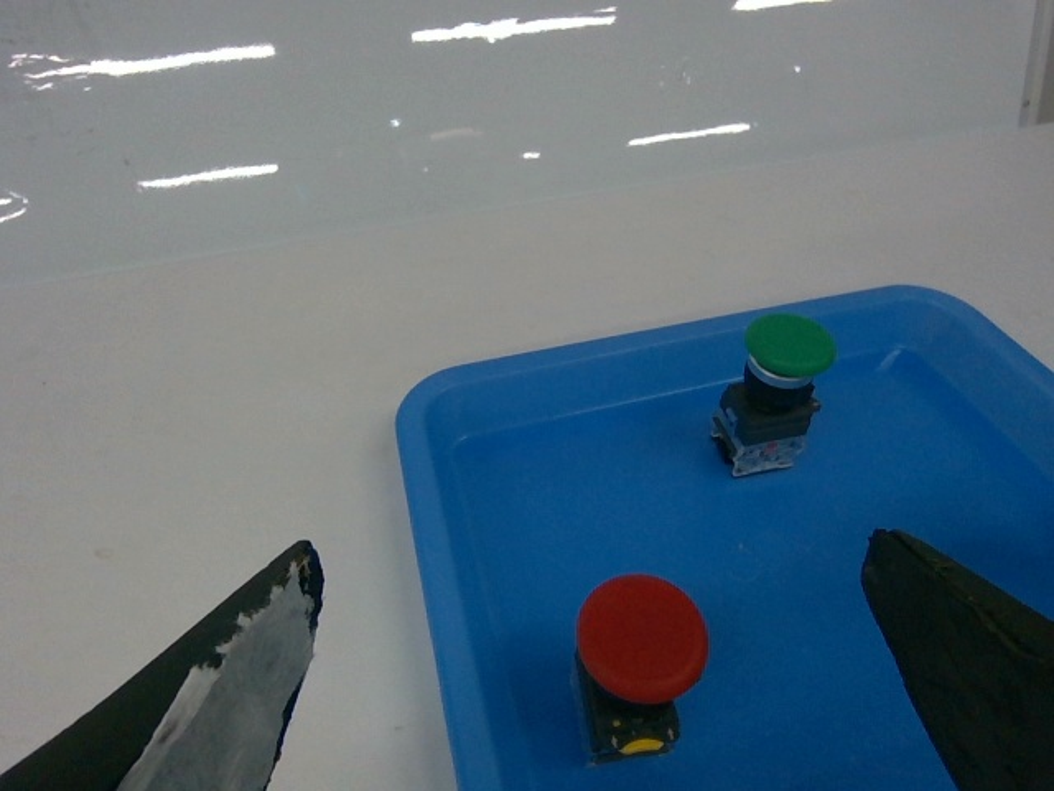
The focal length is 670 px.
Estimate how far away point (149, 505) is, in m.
0.321
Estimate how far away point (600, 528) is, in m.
0.306
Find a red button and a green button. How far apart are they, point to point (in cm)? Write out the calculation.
Red button: at (643, 630), depth ≈ 19.2 cm
Green button: at (788, 345), depth ≈ 28.0 cm
Gap in the image plane ≈ 11.7 cm
Depth gap = 28.0 - 19.2 = 8.8 cm
Distance = sqrt(gap in the image plane^2 + depth gap^2) = sqrt(11.7^2 + 8.8^2) = 14.6 cm
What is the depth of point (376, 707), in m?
0.253
